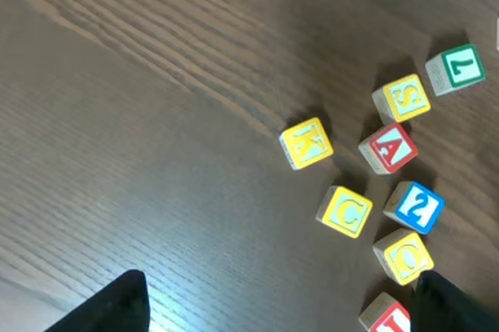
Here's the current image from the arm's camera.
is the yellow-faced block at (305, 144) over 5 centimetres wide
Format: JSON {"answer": false}
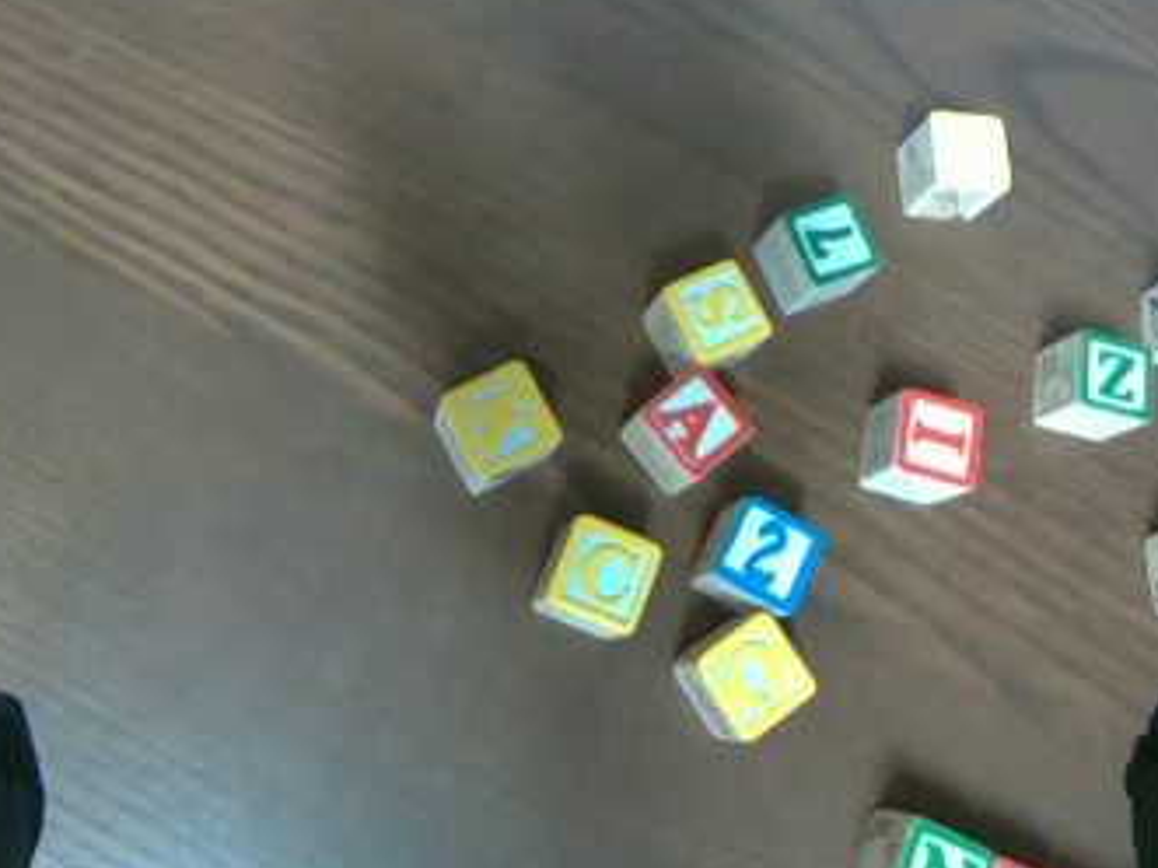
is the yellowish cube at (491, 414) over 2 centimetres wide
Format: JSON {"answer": true}
